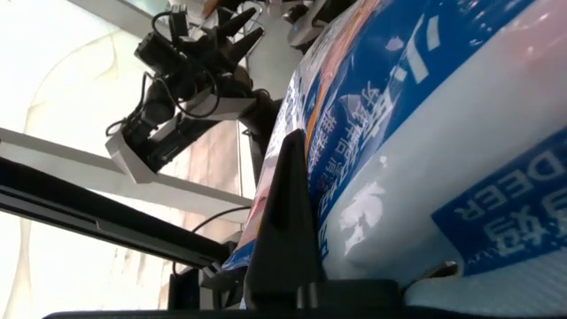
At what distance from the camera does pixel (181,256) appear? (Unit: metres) 0.364
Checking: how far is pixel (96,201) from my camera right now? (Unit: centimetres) 27.6
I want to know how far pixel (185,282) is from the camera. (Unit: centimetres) 50.2
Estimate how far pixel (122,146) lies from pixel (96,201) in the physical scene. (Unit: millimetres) 336
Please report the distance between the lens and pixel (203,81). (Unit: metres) 0.505
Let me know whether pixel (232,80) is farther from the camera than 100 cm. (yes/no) No.
